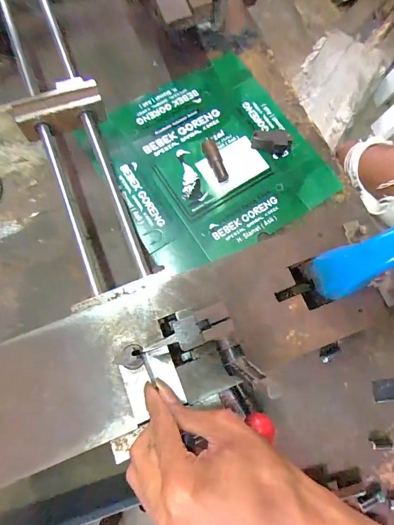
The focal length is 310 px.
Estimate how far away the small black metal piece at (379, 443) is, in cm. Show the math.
Endpoints: (369, 442), (392, 442)
Real size ≈ 2.7 cm
Size in the image = 392 - 369 = 23 px
Distance from the camera = focal length × real size / size in the image = 310 × 2.7 / 23 = 36.4 cm
